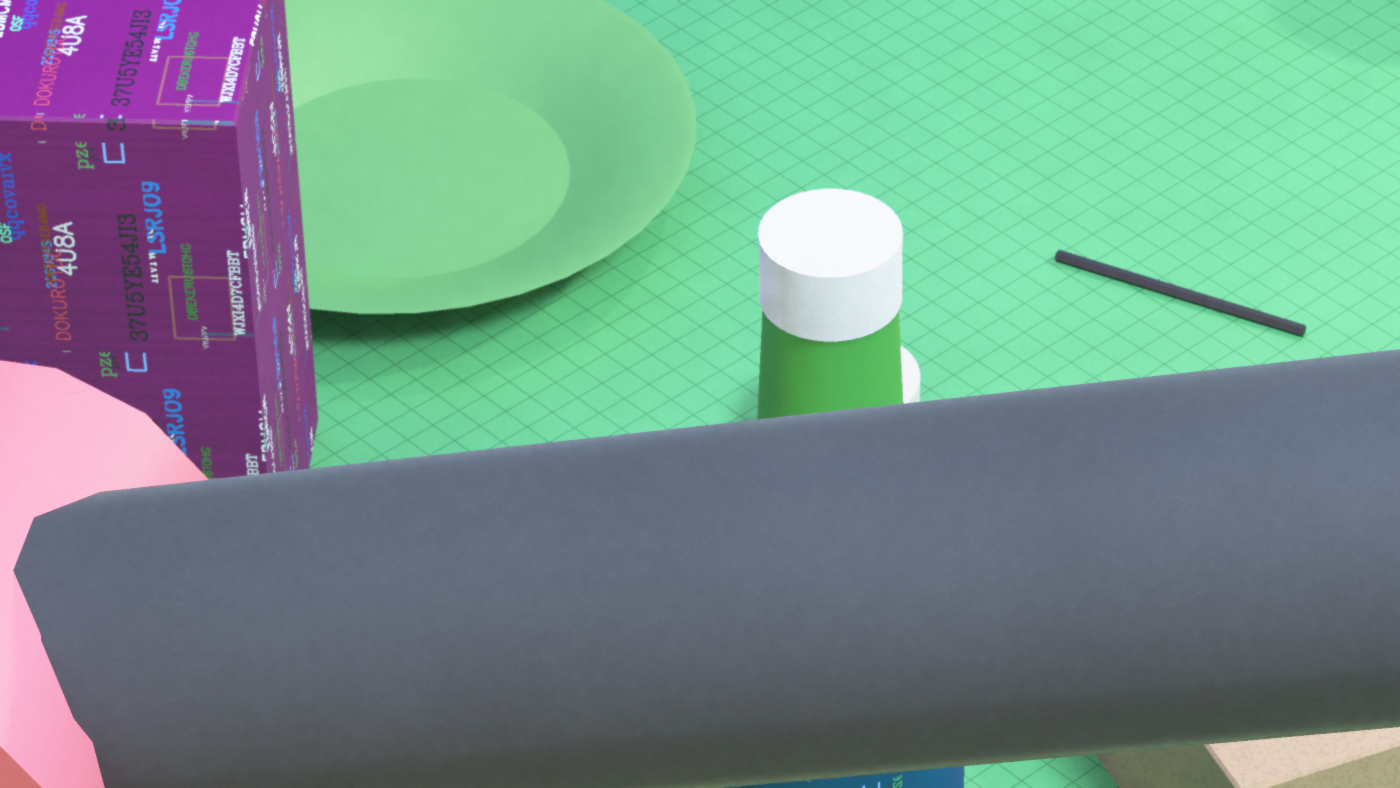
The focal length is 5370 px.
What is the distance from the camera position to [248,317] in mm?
1309

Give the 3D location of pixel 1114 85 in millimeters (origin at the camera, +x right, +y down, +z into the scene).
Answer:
(119, -89, 1547)

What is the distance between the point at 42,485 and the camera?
0.88 m

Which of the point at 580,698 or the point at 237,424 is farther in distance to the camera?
the point at 237,424

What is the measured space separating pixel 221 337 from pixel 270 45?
74 mm

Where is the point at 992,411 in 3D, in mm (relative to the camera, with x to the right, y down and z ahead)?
(45, 3, 828)

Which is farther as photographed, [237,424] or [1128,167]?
[1128,167]

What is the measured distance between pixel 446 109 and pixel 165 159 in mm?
264

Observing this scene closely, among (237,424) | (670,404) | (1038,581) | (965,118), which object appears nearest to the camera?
(1038,581)

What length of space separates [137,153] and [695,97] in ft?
0.98

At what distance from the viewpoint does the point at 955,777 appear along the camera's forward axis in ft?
3.94

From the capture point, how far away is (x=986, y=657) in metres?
0.81

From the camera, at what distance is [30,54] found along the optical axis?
4.246 ft

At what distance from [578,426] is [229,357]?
14.3cm

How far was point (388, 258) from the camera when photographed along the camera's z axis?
1.48 meters

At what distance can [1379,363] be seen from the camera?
0.81 metres

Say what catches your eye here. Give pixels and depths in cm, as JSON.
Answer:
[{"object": "plate", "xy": [475, 145], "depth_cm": 152.3}]

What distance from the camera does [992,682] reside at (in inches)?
32.15
